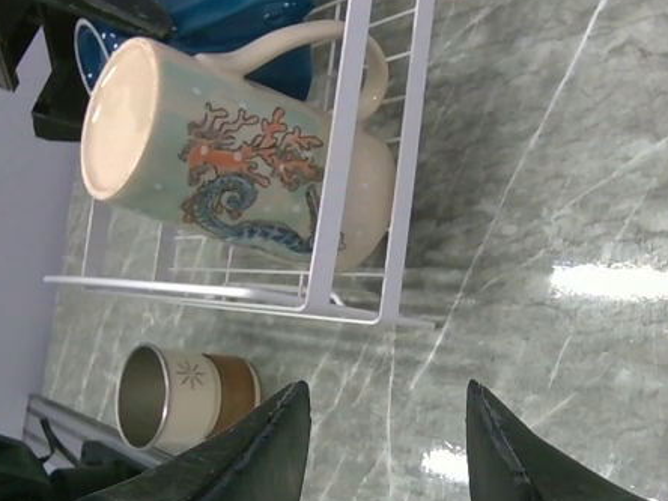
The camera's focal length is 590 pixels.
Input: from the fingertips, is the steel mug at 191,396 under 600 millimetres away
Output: Yes
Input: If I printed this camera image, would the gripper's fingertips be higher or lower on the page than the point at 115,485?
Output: Higher
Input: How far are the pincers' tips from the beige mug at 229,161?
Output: 162 millimetres
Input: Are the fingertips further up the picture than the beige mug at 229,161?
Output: No
